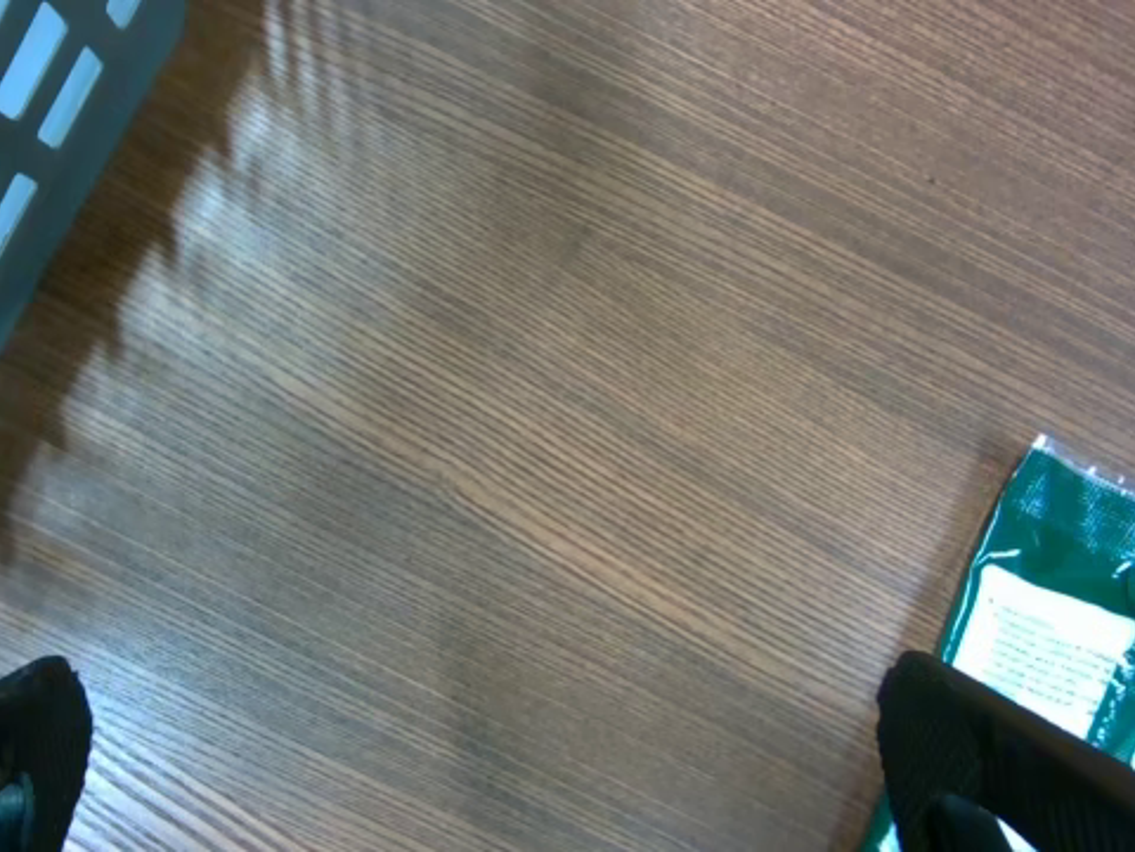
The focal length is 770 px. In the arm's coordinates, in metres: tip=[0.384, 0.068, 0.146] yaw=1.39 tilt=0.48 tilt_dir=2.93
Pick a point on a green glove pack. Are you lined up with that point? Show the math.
Green glove pack: pixel (1093, 628)
Spot straight below the gripper: (479, 540)
Error right in the image ≈ 0.200 m
Error up in the image ≈ -0.027 m
Image right, in the arm's axes = (cos(yaw), sin(yaw)) = (cos(1.39), sin(1.39)) = (0.180, 0.984)
Image up, in the arm's axes = (-sin(yaw), cos(yaw)) = (-0.984, 0.180)
Move = error right · image right + error up · image up = 0.200 · (0.180, 0.984) + (-0.027) · (-0.984, 0.180) = (0.063, 0.192) m
Goal = tip + move = (0.384, 0.068) + (0.063, 0.192) = (0.447, 0.260) m
Length of the move = √(0.063² + 0.192²) = 0.202 m
Lined up (within 0.02 m)? 0.202 ≥ 0.02, so no
